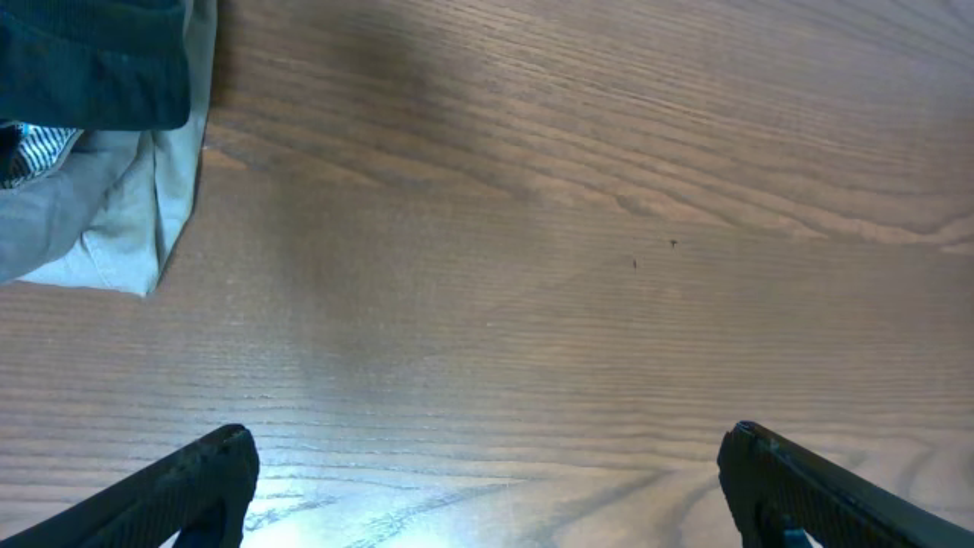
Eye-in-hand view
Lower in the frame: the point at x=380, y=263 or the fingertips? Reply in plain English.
The fingertips are lower in the frame.
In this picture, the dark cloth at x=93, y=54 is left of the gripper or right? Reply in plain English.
Left for the dark cloth at x=93, y=54.
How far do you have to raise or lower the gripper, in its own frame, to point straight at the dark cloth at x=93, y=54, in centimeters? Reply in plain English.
A correction of 6.6 centimeters up.
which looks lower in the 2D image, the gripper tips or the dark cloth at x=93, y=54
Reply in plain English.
In the 2D image, the gripper tips appear lower than the dark cloth at x=93, y=54.
